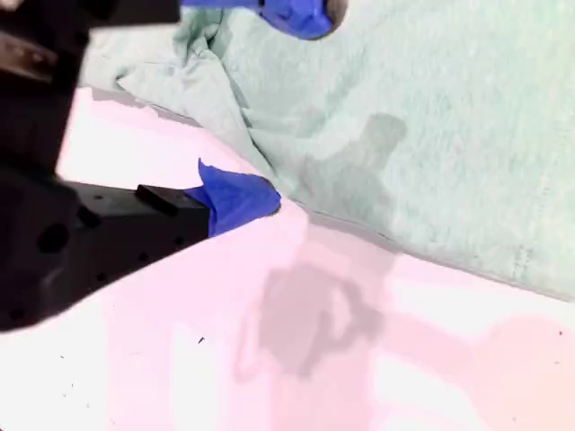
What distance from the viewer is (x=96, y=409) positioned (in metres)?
0.231
